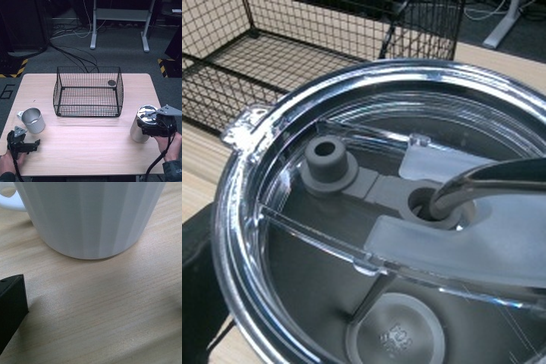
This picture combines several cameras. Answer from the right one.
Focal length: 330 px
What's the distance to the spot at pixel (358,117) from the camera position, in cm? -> 10.5 centimetres.
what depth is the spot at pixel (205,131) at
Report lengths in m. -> 0.381 metres.
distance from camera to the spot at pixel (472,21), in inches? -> 70.9 inches.
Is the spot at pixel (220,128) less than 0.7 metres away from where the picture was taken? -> Yep.
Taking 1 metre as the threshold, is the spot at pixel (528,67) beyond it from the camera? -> Nope.
